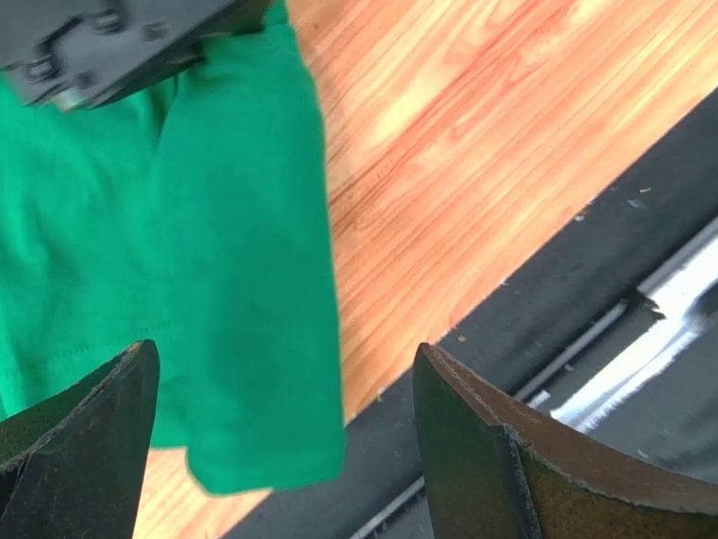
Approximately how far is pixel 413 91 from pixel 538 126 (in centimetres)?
4.9

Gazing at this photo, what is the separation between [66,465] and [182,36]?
105mm

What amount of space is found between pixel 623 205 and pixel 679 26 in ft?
0.219

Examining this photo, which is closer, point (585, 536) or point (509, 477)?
point (585, 536)

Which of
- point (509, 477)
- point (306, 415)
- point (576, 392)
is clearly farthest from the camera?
point (576, 392)

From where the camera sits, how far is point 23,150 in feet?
0.776

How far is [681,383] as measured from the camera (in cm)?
22.9

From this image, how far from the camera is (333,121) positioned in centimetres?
24.8

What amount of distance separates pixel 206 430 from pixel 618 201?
0.577ft

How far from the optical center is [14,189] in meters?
0.235

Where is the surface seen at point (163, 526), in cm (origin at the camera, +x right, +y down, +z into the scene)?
(-8.2, 10.8, 24.5)

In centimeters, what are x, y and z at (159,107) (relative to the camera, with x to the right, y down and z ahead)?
(-7.8, -6.3, 23.2)

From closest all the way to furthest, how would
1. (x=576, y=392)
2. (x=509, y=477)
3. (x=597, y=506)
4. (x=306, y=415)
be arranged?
(x=597, y=506), (x=509, y=477), (x=306, y=415), (x=576, y=392)

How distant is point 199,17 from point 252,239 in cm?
8.3

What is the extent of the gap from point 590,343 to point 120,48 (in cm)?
19.1

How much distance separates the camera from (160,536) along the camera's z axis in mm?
245

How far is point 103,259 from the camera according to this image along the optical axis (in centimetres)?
24.0

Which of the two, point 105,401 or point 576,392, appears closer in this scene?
point 105,401

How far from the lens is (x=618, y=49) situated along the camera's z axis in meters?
0.240

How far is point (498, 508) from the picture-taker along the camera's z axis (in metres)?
0.091

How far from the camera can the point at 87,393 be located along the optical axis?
0.102 m

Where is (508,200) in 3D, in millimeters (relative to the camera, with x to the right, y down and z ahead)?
(56, -26, 240)

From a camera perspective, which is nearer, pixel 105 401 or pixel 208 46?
pixel 105 401
